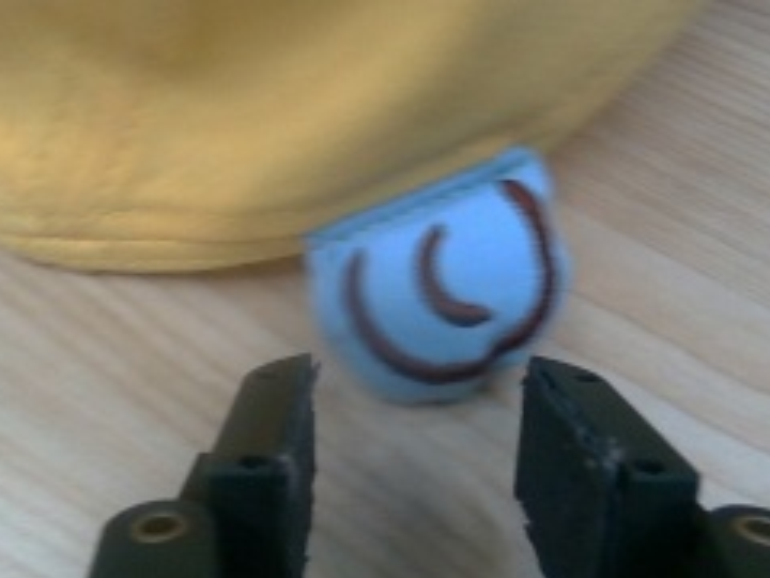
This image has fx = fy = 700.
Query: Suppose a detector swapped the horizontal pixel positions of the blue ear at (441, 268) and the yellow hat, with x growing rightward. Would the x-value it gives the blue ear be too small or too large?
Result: Too small.
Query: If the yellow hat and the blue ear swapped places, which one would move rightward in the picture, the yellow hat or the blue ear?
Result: The yellow hat.
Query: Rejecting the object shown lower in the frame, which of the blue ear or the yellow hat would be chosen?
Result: The yellow hat.
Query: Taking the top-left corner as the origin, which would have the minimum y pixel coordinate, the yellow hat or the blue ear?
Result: The yellow hat.
